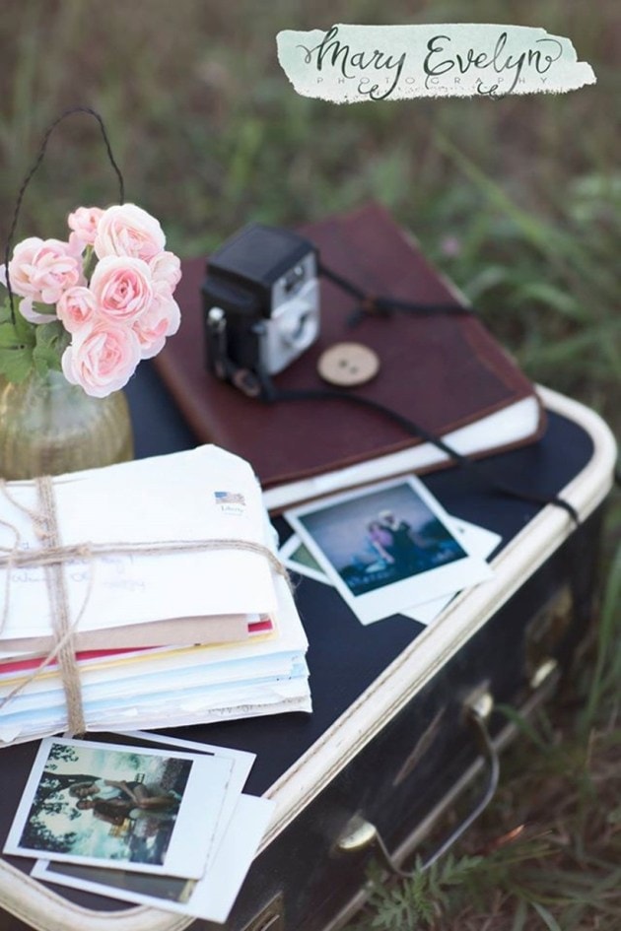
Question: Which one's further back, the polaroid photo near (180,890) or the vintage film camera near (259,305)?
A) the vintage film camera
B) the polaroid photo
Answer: A) the vintage film camera

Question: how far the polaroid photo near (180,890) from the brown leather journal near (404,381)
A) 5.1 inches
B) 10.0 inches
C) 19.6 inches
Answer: B) 10.0 inches

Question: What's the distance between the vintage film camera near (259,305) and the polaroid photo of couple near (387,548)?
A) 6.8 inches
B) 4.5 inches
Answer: B) 4.5 inches

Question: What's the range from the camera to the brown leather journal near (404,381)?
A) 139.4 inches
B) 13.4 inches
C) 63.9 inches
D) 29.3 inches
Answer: D) 29.3 inches

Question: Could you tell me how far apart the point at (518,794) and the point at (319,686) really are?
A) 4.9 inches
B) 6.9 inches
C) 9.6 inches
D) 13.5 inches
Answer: B) 6.9 inches

